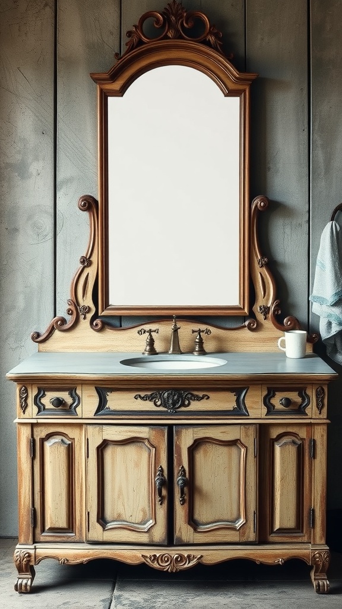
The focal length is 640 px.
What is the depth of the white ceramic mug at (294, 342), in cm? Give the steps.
Endpoints: (277, 344), (306, 344)
True span: about 13.3 cm
Span in the image = 306 - 277 = 29 px
Distance from the camera = focal length * true span / span in the image = 640 * 13.3 / 29 = 293.5 cm
